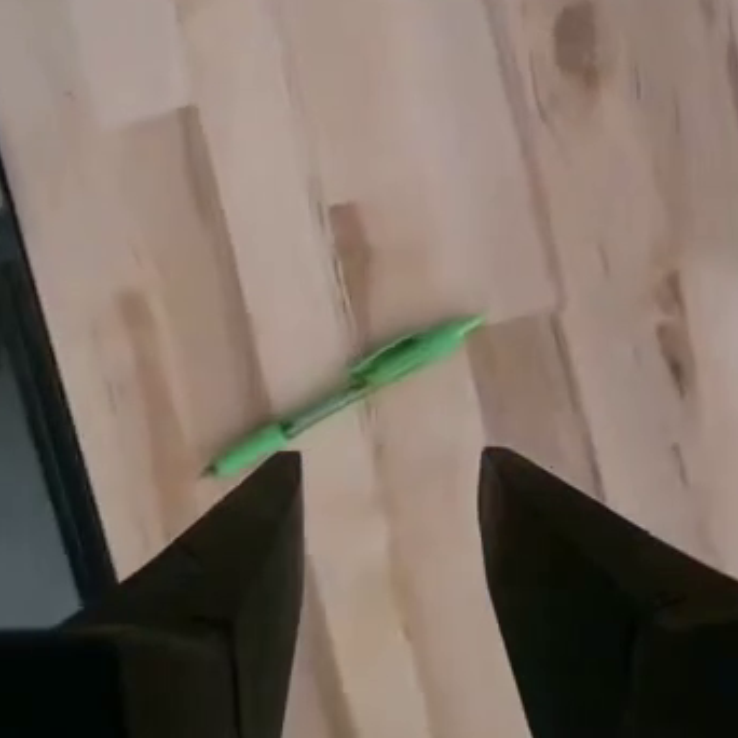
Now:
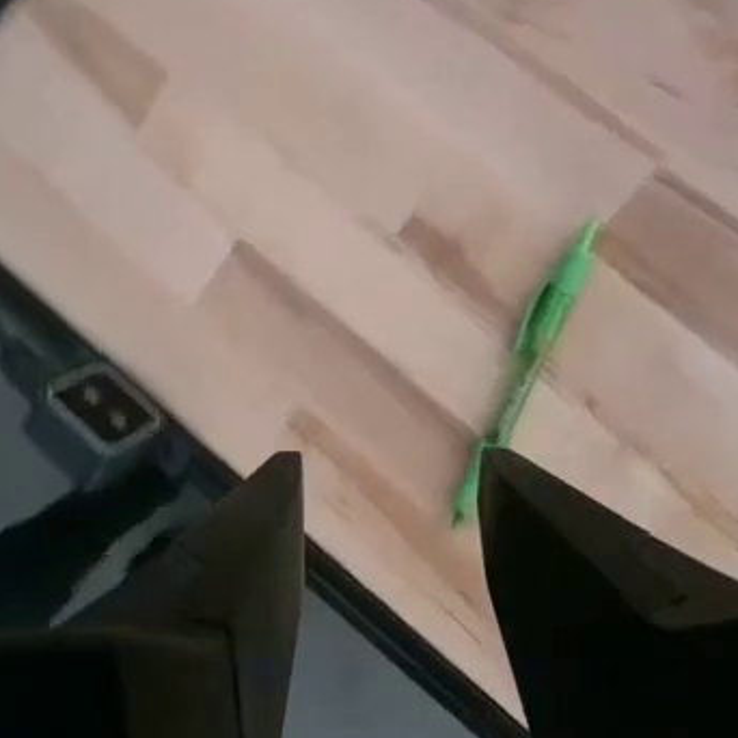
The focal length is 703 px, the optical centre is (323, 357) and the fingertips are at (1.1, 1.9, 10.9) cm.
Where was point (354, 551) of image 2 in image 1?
[100, 437]
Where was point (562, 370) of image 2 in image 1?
[377, 410]
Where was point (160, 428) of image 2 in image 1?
out of view
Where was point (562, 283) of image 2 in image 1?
[426, 344]
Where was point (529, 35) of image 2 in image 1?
[545, 138]
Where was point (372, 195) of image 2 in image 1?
[333, 161]
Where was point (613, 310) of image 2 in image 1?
[445, 391]
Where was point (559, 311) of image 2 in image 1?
[408, 364]
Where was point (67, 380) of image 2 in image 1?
out of view
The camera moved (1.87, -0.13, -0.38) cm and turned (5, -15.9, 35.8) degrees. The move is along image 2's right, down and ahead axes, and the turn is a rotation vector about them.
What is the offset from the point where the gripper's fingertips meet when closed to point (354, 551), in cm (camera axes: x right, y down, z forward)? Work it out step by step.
In image 1: (100, 437)
Lens distortion: small
With the camera's turn undone = (100, 437) rotated by (-5, 15.9, -35.8) degrees = (393, 548)
Shift in x = 393 − 354 = 39 px
Pixels from centre = 393 − 323 = 70 px
Depth = (focal length × move right − pixels from centre × move ahead) ÷ shift = (703 × 1.87 − 70 × (-0.38)) ÷ 39 = (1314.61 − (-26.6)) ÷ 39 = 1341.21 ÷ 39 = 34.4 cm
Right of the camera = (x − centre x) × depth ÷ focal length = (354 − 323) × 34.4 ÷ 703 = 1.5 cm
Down from the camera = (y − centre y) × depth ÷ focal length = (551 − 357) × 34.4 ÷ 703 = 9.5 cm
From the fingertips = (right, down, depth) − fingertips = (1.5, 9.5, 34.4) − (1.1, 1.9, 10.9) = (0.4, 7.6, 23.5) cm
Is that point where the fingertips would close? no
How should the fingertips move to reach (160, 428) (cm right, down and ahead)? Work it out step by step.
In image 1: out of view, so can't triangulate
Depth by eye ≈ 33.9 cm
Right of the camera = (x − centre x) × depth ÷ focal length = (160 − 323) × 33.9 ÷ 703 = -7.9 cm
Down from the camera = (y − centre y) × depth ÷ focal length = (428 − 357) × 33.9 ÷ 703 = 3.4 cm
From the fingertips = (right, down, depth) − fingertips = (-7.9, 3.4, 33.9) − (1.1, 1.9, 10.9) = (-9.0, 1.5, 23.0) cm
Is that point where the fingertips would close? no
